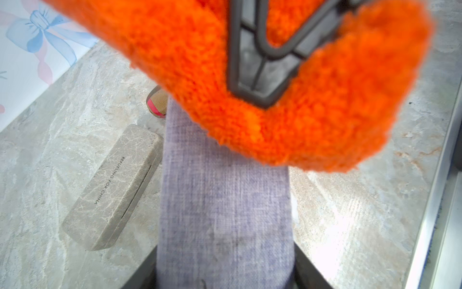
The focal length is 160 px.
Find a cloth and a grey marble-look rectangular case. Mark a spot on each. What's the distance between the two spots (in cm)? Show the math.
Cloth: pixel (225, 245), depth ≈ 6.3 cm
Grey marble-look rectangular case: pixel (95, 221), depth ≈ 20.7 cm
Offset across the image ≈ 17.6 cm
Depth offset = 20.7 - 6.3 = 14.4 cm
Total distance = √(offset across the image² + depth offset²) = √(17.6² + 14.4²) = 22.7 cm
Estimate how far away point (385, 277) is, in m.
0.166
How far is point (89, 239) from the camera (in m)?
0.199
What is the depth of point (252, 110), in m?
0.058
